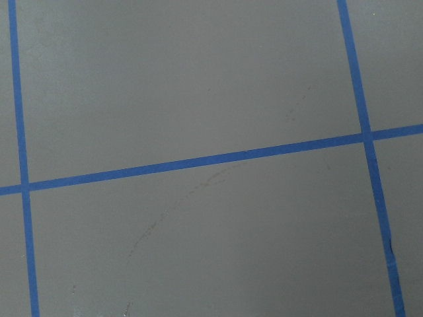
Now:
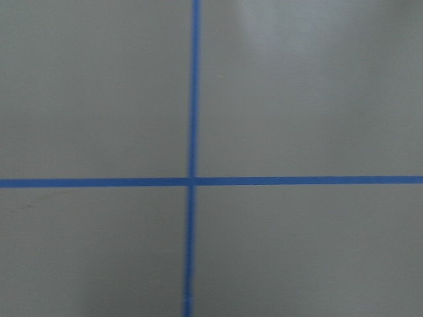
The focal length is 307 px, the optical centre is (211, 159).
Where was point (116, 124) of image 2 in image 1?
[272, 91]
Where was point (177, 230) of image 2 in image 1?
[362, 191]
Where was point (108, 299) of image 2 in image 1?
[304, 272]
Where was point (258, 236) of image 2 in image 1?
out of view
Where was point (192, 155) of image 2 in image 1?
[361, 108]
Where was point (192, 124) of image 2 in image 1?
[354, 74]
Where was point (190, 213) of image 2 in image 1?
[373, 171]
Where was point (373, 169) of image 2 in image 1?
out of view
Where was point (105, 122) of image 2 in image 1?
[260, 91]
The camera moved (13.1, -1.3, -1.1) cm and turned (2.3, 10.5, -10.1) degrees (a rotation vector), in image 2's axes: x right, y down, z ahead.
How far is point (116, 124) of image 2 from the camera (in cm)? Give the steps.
Same point in image 1: (272, 91)
Lens distortion: small
With the camera's turn undone = (272, 91) rotated by (-2.3, -10.5, 10.1) degrees = (225, 112)
Shift in x = 225 - 116 = 109 px
Pixels from centre = 225 - 211 = 14 px
Depth = (focal length × move right - pixels from centre × move ahead) / shift = (307 × 13.1 - 14 × (-1.1)) / 109 = (4021.7 - (-15.4)) / 109 = 4037.1 / 109 = 37.0 cm
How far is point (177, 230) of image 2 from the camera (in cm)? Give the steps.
Same point in image 1: (362, 191)
Lens distortion: small
With the camera's turn undone = (362, 191) rotated by (-2.3, -10.5, 10.1) degrees = (290, 221)
Shift in x = 290 - 177 = 113 px
Pixels from centre = 290 - 211 = 79 px
Depth = (focal length × move right - pixels from centre × move ahead) / shift = (307 × 13.1 - 79 × (-1.1)) / 113 = (4021.7 - (-86.9)) / 113 = 4108.6 / 113 = 36.4 cm
